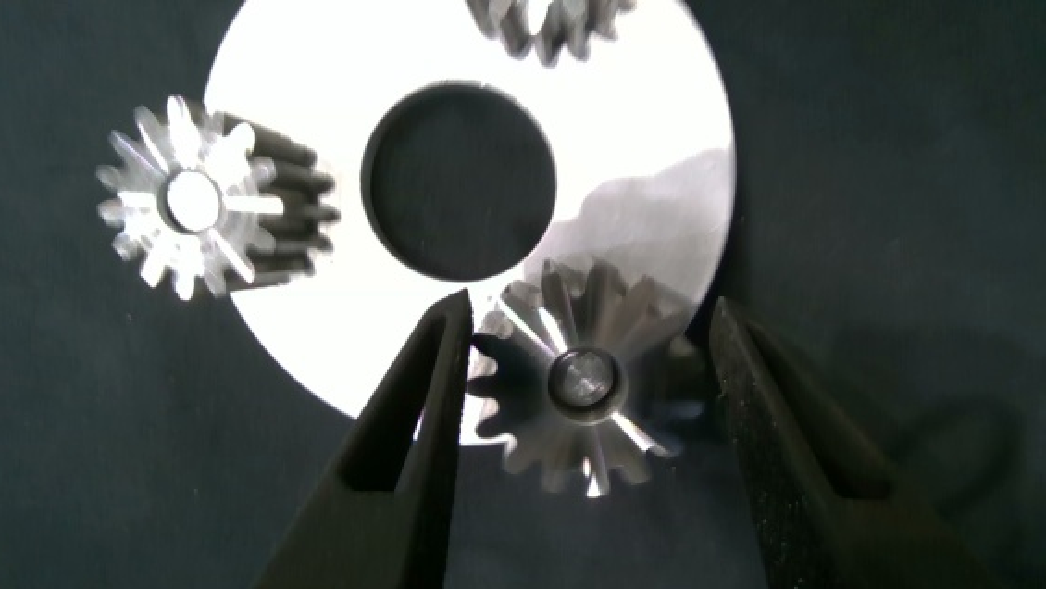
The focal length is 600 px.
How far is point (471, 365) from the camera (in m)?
0.118
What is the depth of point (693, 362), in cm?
11.9
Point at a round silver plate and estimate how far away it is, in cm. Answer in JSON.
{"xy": [323, 62], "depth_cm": 14.7}
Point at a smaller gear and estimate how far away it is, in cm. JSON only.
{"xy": [215, 212], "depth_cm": 12.3}
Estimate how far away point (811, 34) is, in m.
0.150
